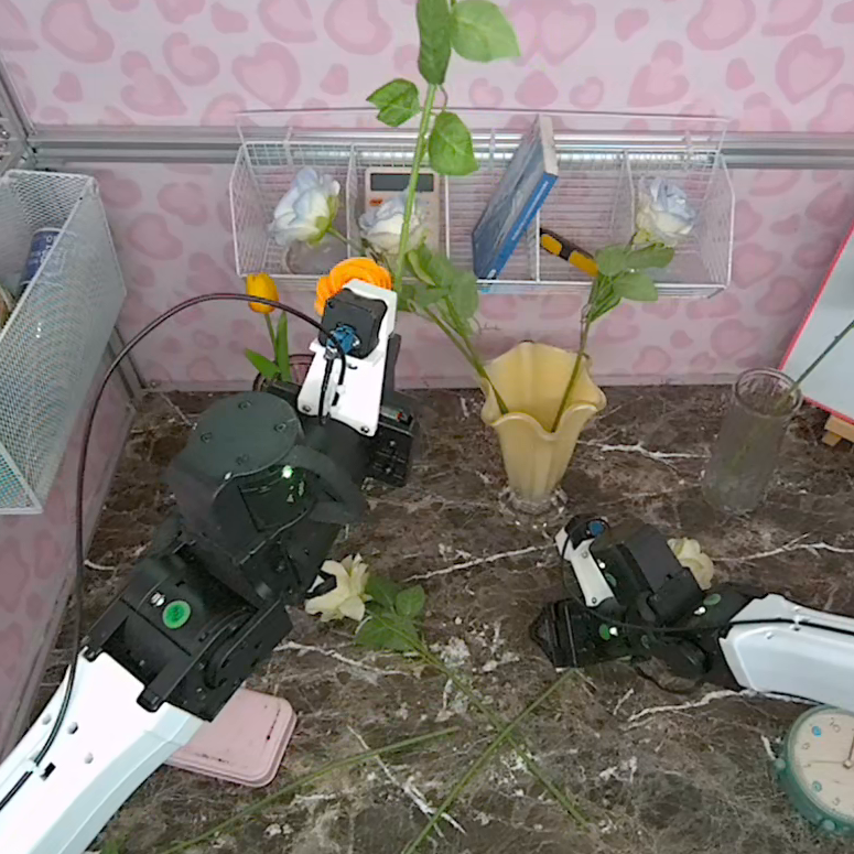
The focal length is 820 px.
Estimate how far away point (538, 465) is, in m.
0.967
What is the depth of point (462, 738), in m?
0.894
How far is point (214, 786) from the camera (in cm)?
86.4
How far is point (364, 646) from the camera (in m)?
0.968
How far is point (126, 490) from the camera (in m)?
1.121
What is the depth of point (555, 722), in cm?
90.7
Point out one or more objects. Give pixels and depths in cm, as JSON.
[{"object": "blue white rose two", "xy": [665, 213], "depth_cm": 83.8}, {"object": "blue white rose one", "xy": [305, 213], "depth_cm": 80.6}, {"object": "yellow ceramic vase", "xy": [542, 401], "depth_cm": 99.3}, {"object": "clear glass vase", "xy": [756, 418], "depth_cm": 94.9}, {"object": "blue book", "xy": [511, 211], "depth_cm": 91.1}, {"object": "yellow utility knife", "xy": [557, 245], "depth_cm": 99.9}]
